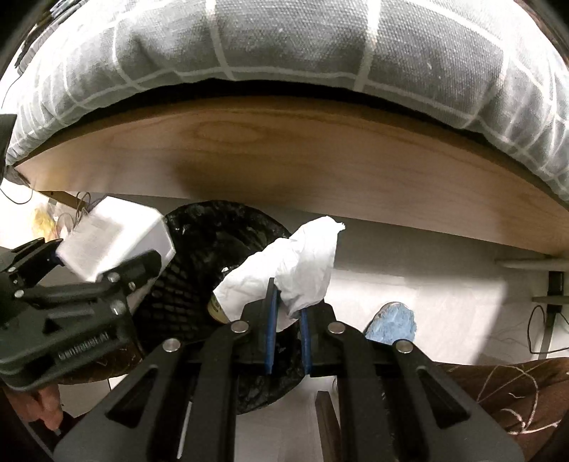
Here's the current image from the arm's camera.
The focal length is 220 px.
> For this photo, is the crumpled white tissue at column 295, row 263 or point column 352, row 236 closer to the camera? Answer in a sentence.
In the depth comparison of the crumpled white tissue at column 295, row 263 and point column 352, row 236, the closer one is the crumpled white tissue at column 295, row 263.
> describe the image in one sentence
A wide-angle wrist view of a black gripper with a crumpled white tissue at its jaws, above a black-lined bin on a pale floor beside a wooden bed frame with grey checked bedding.
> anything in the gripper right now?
Yes, it appears to be holding a crumpled white tissue.
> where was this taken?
Beside what looks like a bed with a wooden frame, over a pale, smooth floor.
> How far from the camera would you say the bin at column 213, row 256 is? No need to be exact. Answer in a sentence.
The bin at column 213, row 256 appears at a camera distance of 324 mm.
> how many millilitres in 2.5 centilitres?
25 ml
